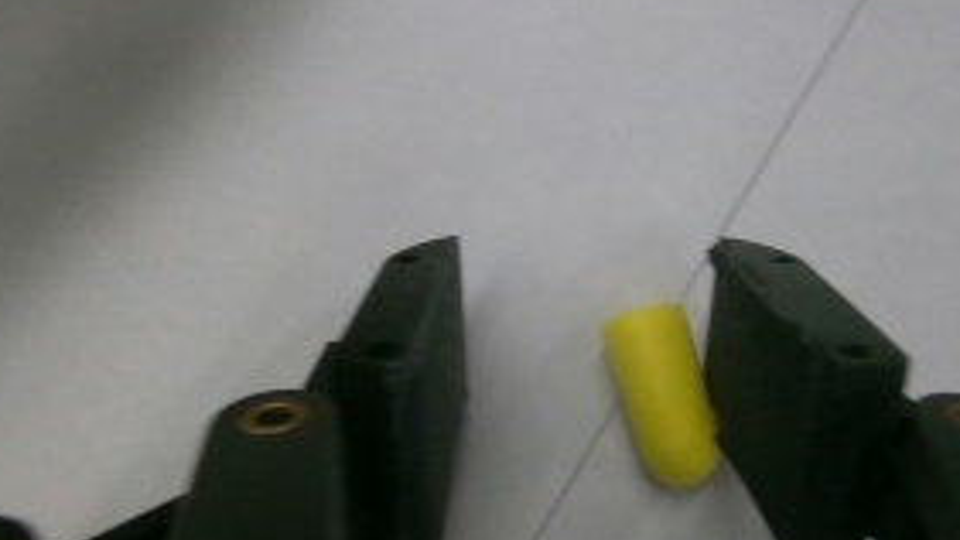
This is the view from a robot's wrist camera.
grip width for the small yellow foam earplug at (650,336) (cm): 1.1
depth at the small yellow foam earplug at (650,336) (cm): 10.1
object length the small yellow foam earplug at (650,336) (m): 0.025
